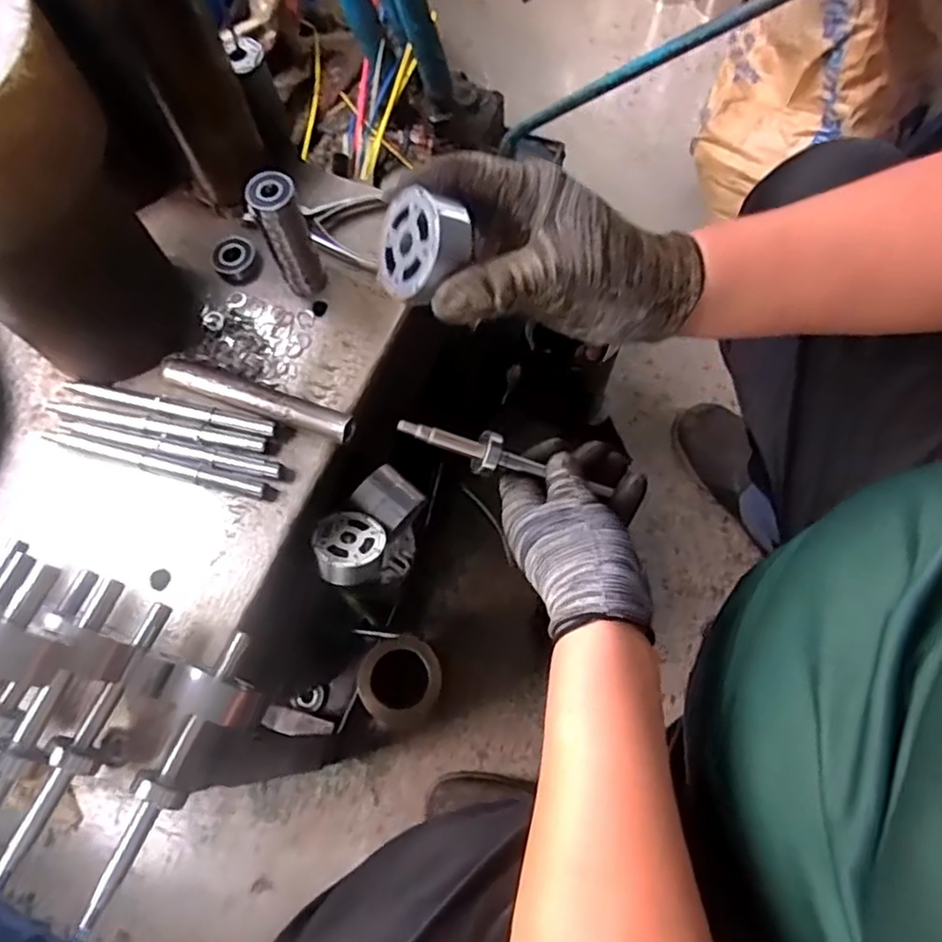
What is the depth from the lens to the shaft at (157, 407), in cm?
48.1
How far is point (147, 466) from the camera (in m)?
0.46
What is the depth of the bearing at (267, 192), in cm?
44.5
